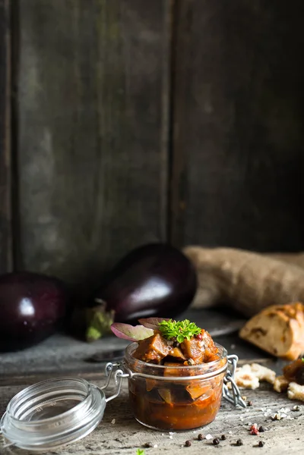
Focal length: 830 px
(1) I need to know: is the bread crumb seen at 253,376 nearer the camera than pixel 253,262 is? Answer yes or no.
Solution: Yes.
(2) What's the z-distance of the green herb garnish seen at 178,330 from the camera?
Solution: Approx. 72.3 centimetres.
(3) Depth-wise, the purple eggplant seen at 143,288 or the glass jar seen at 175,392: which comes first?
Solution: The glass jar.
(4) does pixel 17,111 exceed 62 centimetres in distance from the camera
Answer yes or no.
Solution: Yes.
